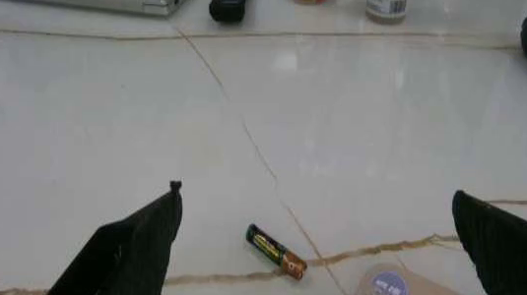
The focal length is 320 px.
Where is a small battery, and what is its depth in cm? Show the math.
Location: (276, 253)
Edges: (246, 231), (304, 274)
Apparent size = √((304 − 246)² + (274 − 231)²) = 72 px
True size ≈ 4.4 cm
Distance = focal length × true size / apparent size = 320 × 4.4 / 72 = 19.6 cm
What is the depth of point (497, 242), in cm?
9.4
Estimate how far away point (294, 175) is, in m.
0.253
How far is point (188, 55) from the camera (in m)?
0.371
